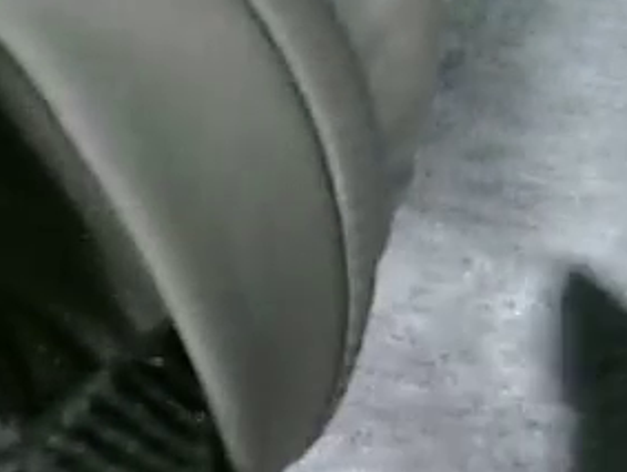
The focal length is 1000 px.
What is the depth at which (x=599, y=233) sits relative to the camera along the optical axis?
0.142 m

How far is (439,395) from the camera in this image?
0.554 ft

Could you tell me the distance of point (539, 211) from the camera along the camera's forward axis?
142 mm

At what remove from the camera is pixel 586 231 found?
5.61 inches

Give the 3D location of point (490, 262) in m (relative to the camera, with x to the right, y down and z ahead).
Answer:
(0.026, 0.004, 0.150)

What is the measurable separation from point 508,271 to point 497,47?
0.122 feet

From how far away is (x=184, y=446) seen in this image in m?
0.104

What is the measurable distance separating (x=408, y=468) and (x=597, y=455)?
3.49 inches

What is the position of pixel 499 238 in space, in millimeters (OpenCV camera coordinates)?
(27, 0, 146)

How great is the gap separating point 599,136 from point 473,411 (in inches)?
2.26

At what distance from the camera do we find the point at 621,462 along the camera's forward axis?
0.310ft

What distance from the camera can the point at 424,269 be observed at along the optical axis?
0.502ft

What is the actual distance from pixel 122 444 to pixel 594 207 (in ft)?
0.240

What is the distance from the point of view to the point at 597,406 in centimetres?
10.3

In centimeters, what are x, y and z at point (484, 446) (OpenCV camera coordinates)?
(2.9, 3.6, 17.4)

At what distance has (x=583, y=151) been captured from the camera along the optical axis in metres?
0.134
